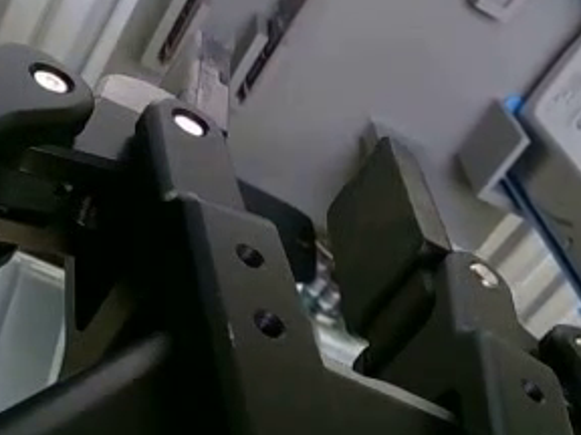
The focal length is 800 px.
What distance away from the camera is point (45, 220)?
0.102m

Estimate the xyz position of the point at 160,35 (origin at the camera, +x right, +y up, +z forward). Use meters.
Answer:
(-0.051, 0.072, 0.309)

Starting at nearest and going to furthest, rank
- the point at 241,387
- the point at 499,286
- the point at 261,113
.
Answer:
the point at 241,387 → the point at 499,286 → the point at 261,113

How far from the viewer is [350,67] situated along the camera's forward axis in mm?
348

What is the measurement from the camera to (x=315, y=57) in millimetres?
344

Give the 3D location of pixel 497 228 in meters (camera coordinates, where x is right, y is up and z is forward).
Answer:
(0.105, -0.005, 0.413)

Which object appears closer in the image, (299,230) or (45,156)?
(45,156)

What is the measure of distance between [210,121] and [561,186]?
9.23 inches

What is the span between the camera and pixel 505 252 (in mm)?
423

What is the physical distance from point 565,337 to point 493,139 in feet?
0.791

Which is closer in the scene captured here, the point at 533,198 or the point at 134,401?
the point at 134,401

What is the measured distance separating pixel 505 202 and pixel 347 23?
104 millimetres

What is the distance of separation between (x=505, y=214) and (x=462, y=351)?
311mm

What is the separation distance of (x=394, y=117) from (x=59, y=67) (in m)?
0.270

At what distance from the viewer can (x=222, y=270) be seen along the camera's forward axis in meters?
0.083

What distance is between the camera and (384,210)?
142 mm

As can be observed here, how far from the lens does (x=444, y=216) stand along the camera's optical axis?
0.397 m

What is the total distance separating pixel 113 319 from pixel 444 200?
309 mm

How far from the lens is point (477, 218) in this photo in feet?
1.314

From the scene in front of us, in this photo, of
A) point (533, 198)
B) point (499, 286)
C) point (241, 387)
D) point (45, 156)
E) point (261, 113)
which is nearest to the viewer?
point (241, 387)

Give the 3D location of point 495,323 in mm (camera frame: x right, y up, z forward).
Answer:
(29, -15, 114)

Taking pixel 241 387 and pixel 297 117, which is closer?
pixel 241 387

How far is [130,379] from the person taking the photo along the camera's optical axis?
76 mm
